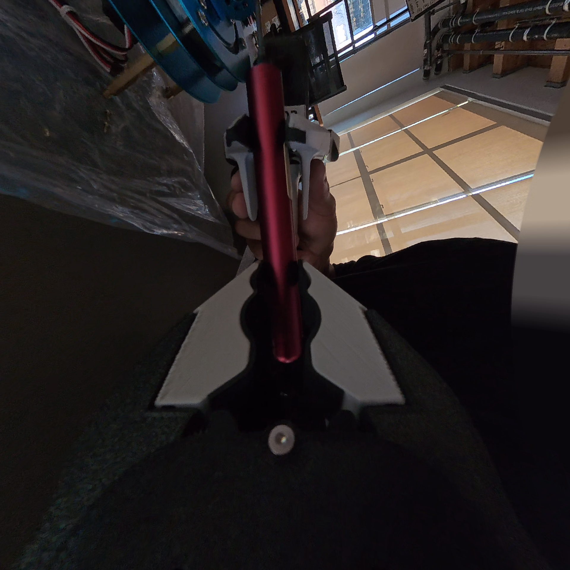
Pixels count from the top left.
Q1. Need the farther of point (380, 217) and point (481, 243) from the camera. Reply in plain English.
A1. Point (380, 217) is the more distant one.

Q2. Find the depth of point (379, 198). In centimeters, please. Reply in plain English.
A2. 275.9 centimeters from the camera.

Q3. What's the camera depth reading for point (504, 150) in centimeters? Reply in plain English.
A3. About 235.6 centimeters.

